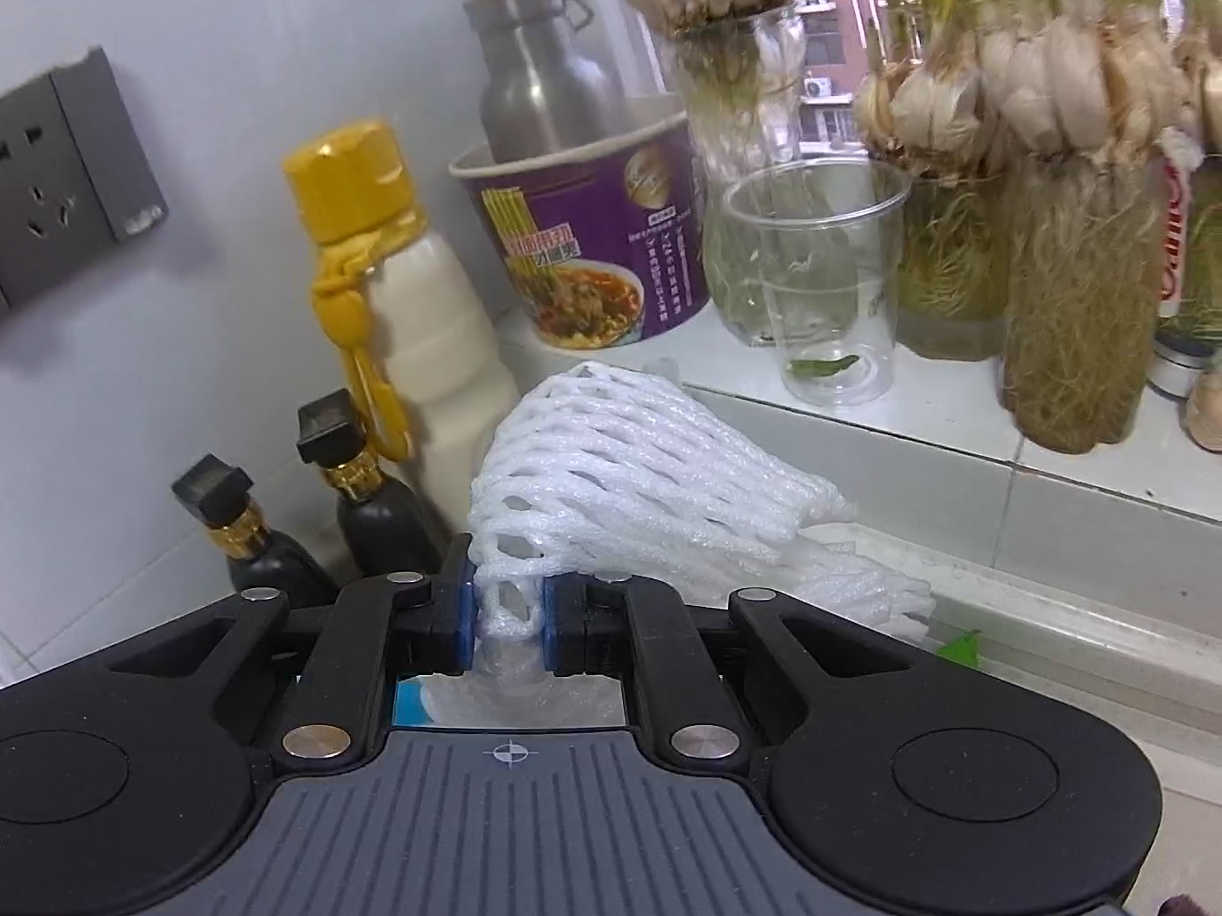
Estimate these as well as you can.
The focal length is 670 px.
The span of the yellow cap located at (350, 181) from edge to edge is 46 mm.
